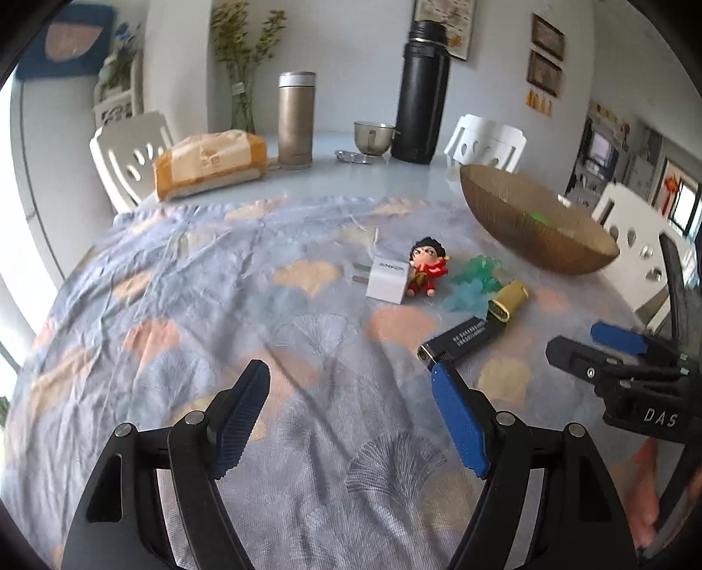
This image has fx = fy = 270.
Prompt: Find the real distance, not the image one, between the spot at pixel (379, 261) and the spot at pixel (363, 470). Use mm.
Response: Approximately 150 millimetres

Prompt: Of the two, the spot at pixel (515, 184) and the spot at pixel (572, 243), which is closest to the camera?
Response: The spot at pixel (572, 243)

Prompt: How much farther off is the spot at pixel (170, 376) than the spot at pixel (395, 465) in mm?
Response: Approximately 21 millimetres

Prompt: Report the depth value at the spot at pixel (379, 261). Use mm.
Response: Approximately 210 millimetres

